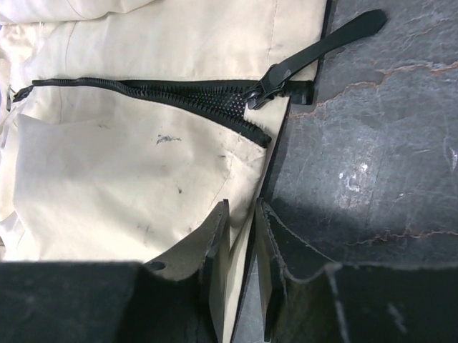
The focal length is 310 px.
- In which direction and by how much should the end effector translate sideways to align with the black strap at (364,26)?
- 0.047 m to the right to line up with the black strap at (364,26).
- how far is the black strap at (364,26) in front of gripper along the direction its pointing
- 0.037 m in the pointing direction.
